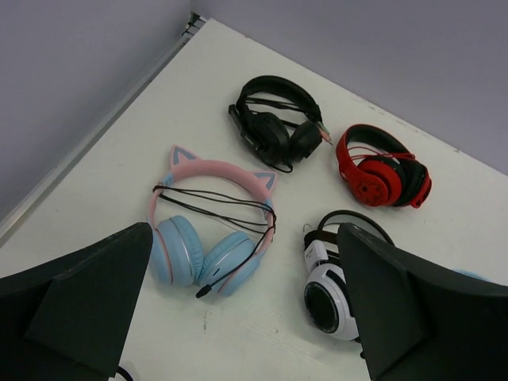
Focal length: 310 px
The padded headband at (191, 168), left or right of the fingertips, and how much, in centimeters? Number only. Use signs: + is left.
9
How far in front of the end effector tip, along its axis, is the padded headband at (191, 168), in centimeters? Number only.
24
